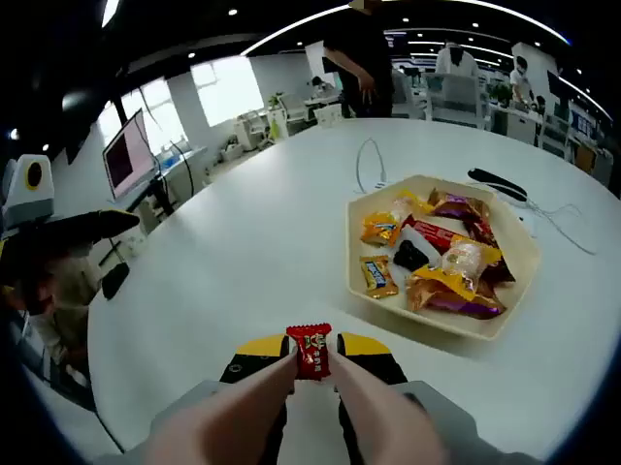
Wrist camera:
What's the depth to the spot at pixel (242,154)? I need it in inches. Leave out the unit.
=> 161.5
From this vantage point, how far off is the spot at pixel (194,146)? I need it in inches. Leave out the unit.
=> 145.1
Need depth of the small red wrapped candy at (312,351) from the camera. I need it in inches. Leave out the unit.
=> 4.5
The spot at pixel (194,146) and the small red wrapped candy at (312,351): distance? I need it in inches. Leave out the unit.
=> 194.8
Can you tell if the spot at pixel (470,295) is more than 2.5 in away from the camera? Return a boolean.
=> True
